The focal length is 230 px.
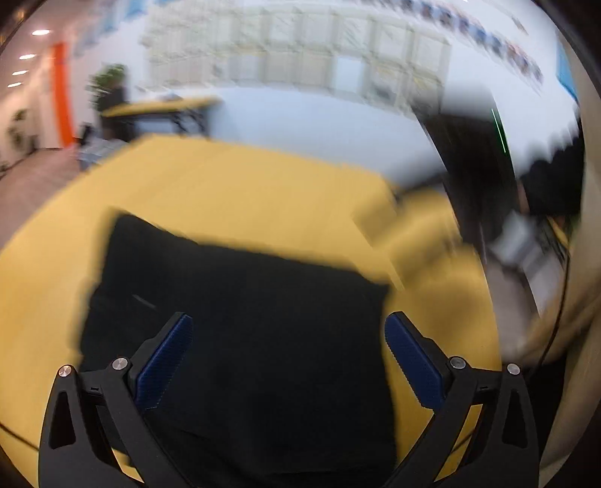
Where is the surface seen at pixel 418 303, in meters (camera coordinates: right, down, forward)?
(0.193, 0.082, 0.311)

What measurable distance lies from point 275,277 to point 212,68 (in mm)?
1945

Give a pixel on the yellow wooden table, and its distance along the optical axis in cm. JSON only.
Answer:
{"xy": [244, 195], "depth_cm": 47.3}

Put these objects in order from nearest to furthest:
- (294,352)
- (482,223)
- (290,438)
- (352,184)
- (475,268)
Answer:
(482,223) < (290,438) < (294,352) < (475,268) < (352,184)

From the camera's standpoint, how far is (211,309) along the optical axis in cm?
27.2

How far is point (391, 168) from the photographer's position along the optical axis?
143.8cm

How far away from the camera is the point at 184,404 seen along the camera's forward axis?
182mm

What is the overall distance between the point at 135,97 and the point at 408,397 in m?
3.092

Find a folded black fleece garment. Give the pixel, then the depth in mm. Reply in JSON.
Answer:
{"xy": [240, 338], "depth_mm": 252}

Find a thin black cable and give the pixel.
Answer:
[557,320]

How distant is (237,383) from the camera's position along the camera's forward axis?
21.3 cm

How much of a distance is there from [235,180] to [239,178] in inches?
0.52

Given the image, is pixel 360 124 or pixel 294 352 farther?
pixel 360 124

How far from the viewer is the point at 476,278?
35.9cm

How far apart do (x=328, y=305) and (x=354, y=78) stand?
4.822 feet

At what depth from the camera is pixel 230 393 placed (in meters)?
0.203

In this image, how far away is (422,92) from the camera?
1.027m

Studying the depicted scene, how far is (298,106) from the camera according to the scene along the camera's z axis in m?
1.411

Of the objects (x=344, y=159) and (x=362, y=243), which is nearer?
(x=362, y=243)

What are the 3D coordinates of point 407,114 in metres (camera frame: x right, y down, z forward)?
(0.738, -0.852, 1.164)
